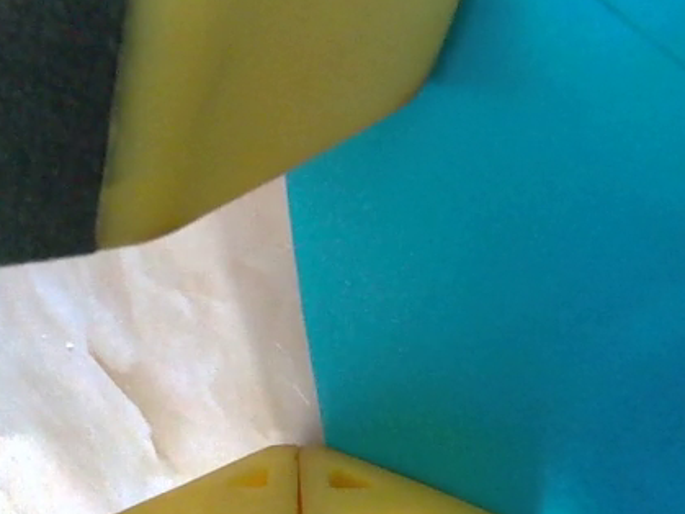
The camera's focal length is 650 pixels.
<question>What is the true 3D distance from pixel <429, 164> to pixel <138, 261> (centimetres)? No need to be exact. Number only.</question>
<answer>6</answer>
<question>Which object has the greater depth, pixel <210, 282> or pixel <564, 82>?</question>
<answer>pixel <210, 282></answer>
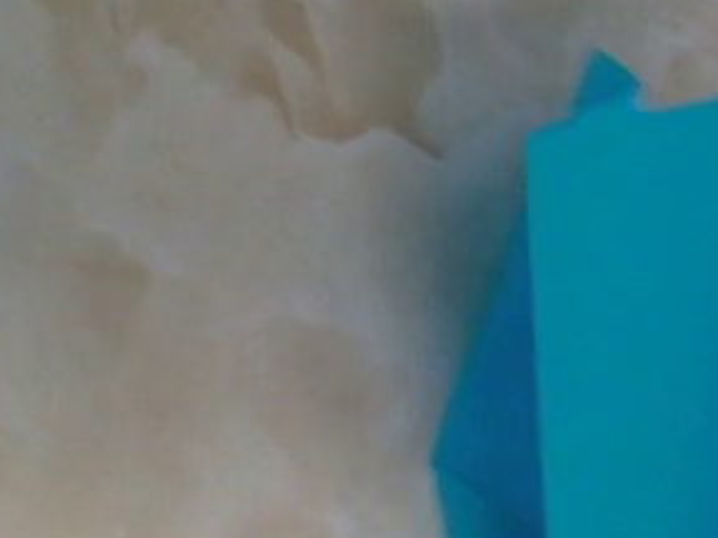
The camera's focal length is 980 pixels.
<question>What is the true 3D distance from pixel <81, 165> to pixel <365, 280> (centimetres)? No need to be exact. Number only.</question>
<answer>5</answer>
<question>Which object has the greater depth, pixel <78, 58> or pixel <382, 68>?</question>
<answer>pixel <382, 68></answer>
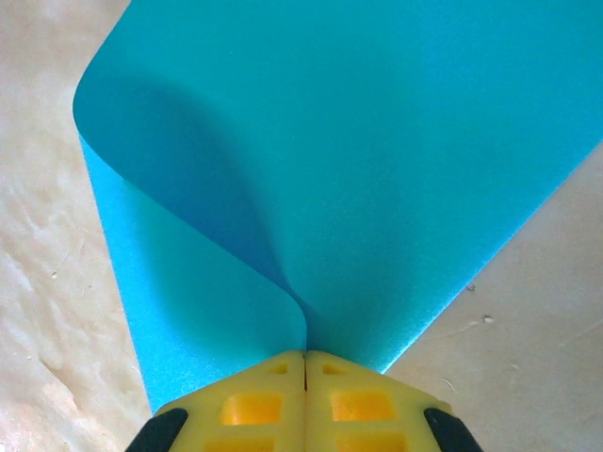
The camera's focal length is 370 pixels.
<question>What is the true 3D distance from pixel <113, 68> to pixel <255, 178> (centimetres)? No need to be exact. Number only.</question>
<answer>5</answer>
<question>Which object has the greater depth, pixel <228, 393> or pixel <226, 236>?</question>
<answer>pixel <226, 236></answer>
